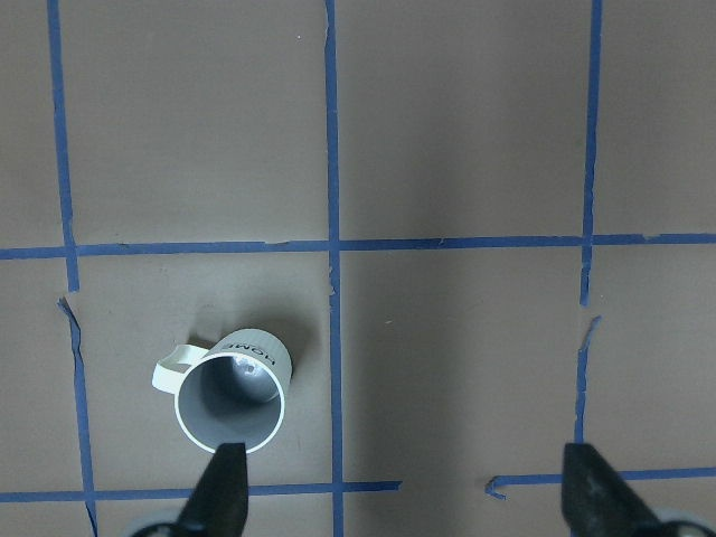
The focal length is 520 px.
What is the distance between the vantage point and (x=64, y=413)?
19.37 inches

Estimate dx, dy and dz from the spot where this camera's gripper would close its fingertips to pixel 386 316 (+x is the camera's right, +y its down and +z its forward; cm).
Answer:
(1.2, -1.4, 33.5)

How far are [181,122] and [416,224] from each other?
0.232 meters

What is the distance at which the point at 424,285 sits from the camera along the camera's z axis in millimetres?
493

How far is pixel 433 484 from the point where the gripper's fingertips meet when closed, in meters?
0.393

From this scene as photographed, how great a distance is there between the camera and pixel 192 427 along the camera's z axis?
411 millimetres

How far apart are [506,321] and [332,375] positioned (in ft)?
0.574

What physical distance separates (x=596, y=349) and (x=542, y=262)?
10.4 centimetres

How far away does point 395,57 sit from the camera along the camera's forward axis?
0.468 meters

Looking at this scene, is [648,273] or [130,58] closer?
[130,58]

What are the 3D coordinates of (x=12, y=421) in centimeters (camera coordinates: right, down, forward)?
(-33.1, 14.3, 49.1)

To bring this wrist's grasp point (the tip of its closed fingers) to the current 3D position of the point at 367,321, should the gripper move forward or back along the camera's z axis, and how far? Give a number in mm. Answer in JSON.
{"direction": "forward", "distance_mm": 335}

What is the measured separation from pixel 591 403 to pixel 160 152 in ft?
1.558

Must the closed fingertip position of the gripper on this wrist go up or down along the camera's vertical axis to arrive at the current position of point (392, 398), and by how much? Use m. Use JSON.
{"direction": "down", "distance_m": 0.067}

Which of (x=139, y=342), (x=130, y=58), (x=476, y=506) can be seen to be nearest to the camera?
(x=130, y=58)

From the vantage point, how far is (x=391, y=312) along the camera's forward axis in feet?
1.623

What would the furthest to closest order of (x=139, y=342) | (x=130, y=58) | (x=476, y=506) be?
(x=476, y=506)
(x=139, y=342)
(x=130, y=58)

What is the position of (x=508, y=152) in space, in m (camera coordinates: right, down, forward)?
(0.137, -0.110, 0.482)

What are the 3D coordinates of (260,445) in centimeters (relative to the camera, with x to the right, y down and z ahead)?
(-7.9, 13.7, 40.5)

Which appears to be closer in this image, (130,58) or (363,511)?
(130,58)

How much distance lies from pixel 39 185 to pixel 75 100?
0.083m

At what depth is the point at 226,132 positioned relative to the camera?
469 millimetres

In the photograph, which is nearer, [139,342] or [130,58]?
[130,58]

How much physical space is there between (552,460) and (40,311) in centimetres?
51.2

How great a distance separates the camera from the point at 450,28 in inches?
18.38

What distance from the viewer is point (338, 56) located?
46.6 centimetres

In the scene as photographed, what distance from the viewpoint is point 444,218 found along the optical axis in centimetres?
48.6
